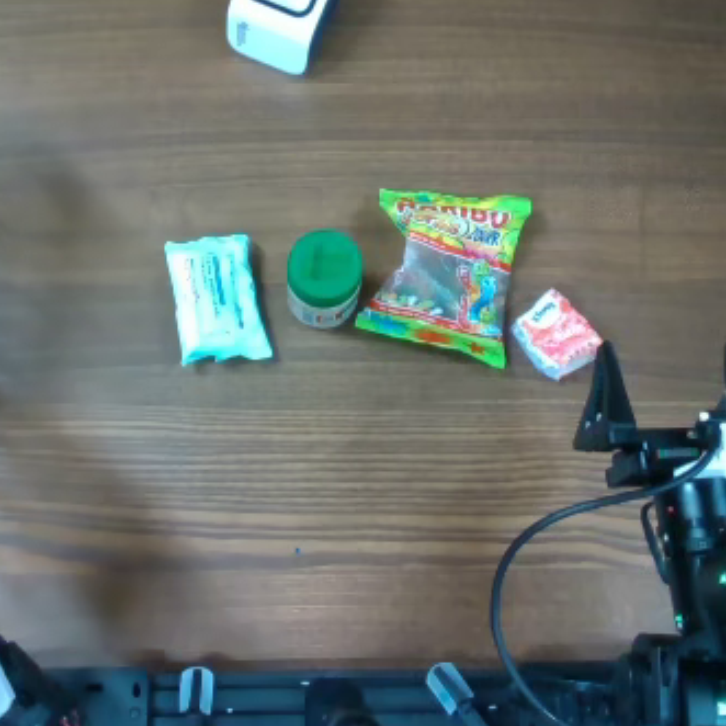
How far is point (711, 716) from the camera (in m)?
0.623
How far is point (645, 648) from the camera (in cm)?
71.5
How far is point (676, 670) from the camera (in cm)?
64.3
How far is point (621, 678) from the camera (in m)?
0.721
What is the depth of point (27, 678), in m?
0.703
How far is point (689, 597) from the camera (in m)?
0.662
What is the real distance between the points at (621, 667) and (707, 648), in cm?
10.7
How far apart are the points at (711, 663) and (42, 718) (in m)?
0.469
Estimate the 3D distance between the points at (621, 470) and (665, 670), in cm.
13.5
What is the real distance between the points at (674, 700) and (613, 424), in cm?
17.9
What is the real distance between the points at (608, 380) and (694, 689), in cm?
20.8
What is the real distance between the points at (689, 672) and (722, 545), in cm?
8.8
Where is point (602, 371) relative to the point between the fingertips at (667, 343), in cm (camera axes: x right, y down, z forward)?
-5.1, 2.1, -0.7
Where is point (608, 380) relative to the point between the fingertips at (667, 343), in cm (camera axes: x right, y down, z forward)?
-5.5, 2.6, -3.5
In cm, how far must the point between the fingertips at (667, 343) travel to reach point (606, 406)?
9.1
